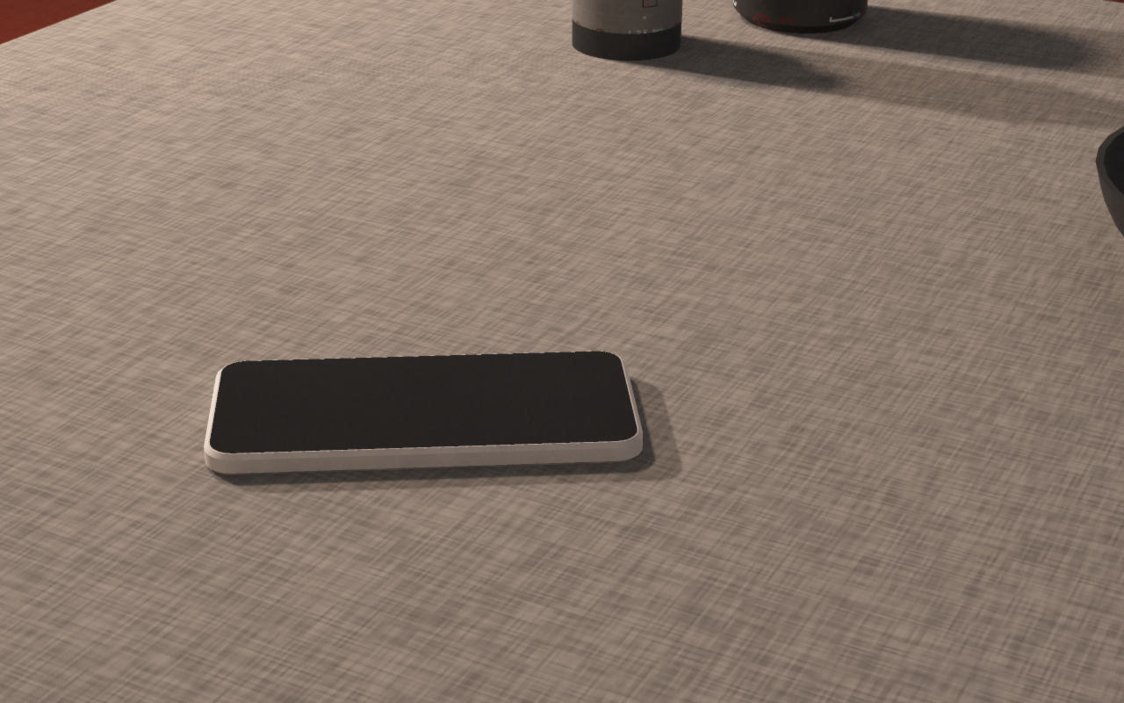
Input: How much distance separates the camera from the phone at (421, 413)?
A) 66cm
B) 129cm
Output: A
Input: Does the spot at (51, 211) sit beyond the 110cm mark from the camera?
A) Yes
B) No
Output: B
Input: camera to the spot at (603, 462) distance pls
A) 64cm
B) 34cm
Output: A
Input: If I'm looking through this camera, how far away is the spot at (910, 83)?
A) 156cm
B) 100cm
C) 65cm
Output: B
